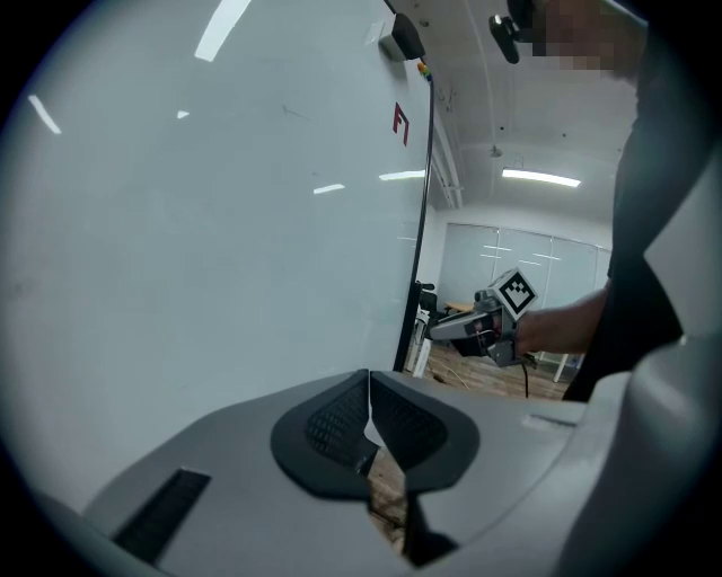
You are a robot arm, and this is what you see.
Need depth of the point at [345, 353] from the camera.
About 20 centimetres.
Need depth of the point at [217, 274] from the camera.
About 8 centimetres.
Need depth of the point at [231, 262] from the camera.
About 8 centimetres.
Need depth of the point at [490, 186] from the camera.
About 253 centimetres.
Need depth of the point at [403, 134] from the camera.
About 21 centimetres.
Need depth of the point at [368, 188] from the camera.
About 17 centimetres.
